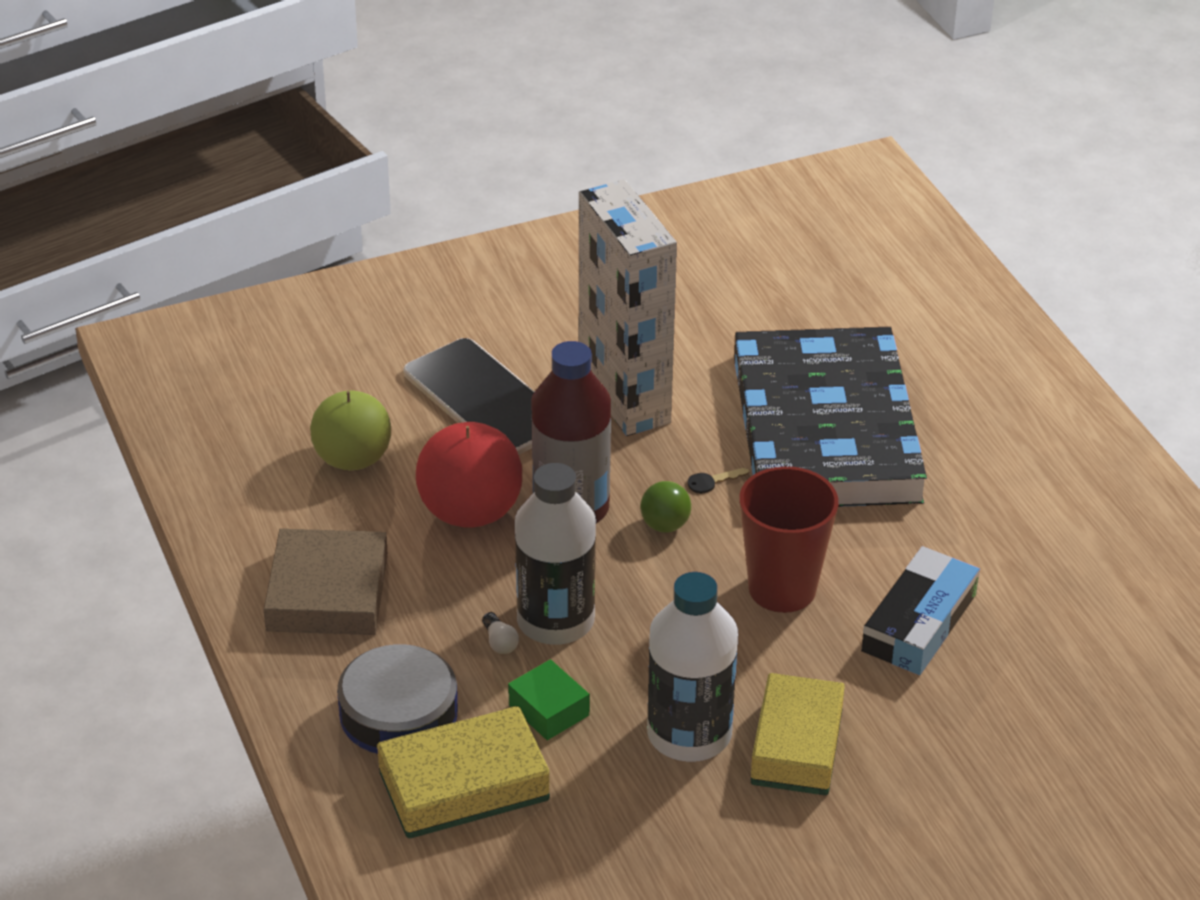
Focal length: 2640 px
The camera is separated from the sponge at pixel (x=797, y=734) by 1.85 meters.
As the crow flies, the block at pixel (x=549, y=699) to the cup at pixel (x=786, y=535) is 0.21 meters.
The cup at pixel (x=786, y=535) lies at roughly 1.91 meters from the camera.
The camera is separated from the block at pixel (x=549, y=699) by 1.88 meters.
